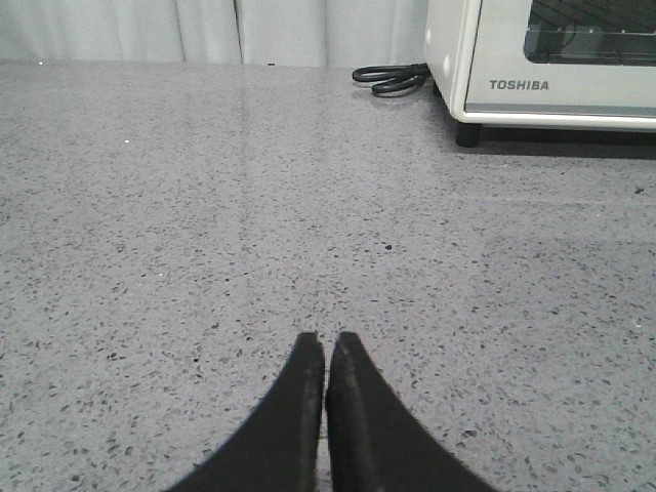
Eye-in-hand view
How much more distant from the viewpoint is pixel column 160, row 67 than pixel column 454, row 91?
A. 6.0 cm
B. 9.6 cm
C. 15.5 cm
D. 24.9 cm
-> D.
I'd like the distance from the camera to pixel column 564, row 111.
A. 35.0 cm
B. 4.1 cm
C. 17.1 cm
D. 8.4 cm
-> A.
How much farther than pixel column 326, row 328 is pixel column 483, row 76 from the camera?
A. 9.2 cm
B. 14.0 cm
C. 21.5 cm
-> B.
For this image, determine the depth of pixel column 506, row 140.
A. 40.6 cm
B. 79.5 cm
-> A.
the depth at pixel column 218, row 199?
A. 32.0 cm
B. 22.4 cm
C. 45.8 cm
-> A.
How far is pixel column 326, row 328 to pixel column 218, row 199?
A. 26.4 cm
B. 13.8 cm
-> B.
